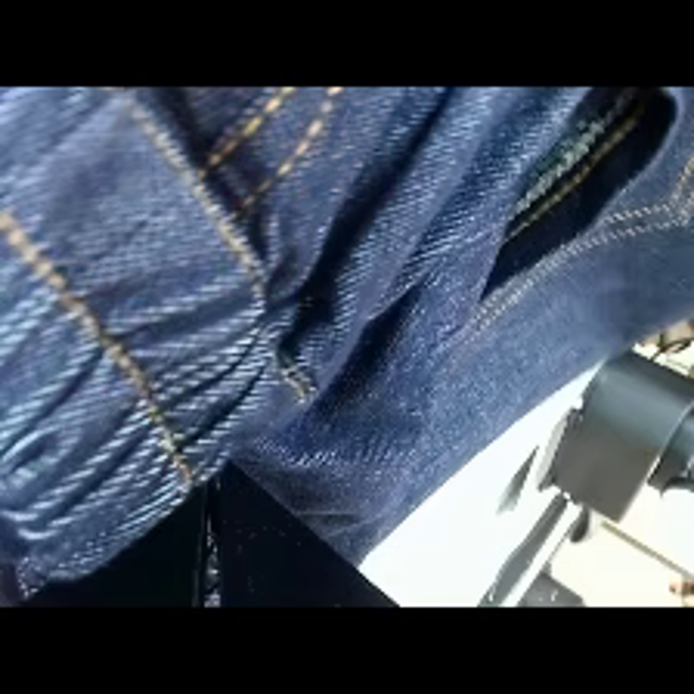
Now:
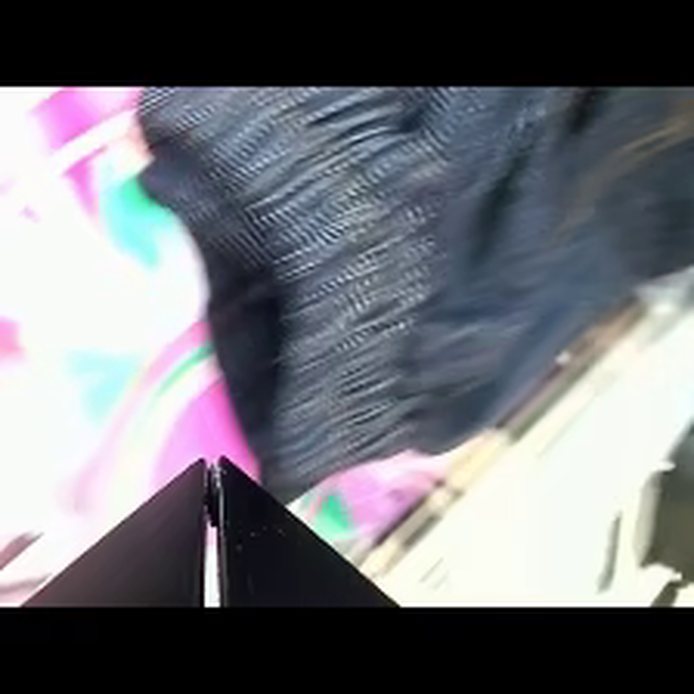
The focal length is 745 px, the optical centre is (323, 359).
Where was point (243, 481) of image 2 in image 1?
on the gripper
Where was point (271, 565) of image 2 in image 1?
on the gripper
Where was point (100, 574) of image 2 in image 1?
on the gripper
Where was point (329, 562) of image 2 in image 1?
on the gripper
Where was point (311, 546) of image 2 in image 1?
on the gripper
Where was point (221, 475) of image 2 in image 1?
on the gripper
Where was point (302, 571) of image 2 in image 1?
on the gripper
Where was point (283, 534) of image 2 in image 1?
on the gripper
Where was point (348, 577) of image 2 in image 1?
on the gripper
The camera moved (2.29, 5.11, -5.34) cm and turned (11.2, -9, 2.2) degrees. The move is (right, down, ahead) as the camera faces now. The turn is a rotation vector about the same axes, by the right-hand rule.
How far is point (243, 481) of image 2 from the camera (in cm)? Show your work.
In image 1: it moves with the camera, so can't triangulate
Depth by eye ~ 14.6 cm
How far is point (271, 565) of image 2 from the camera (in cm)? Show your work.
In image 1: it moves with the camera, so can't triangulate
Depth by eye ~ 11.0 cm
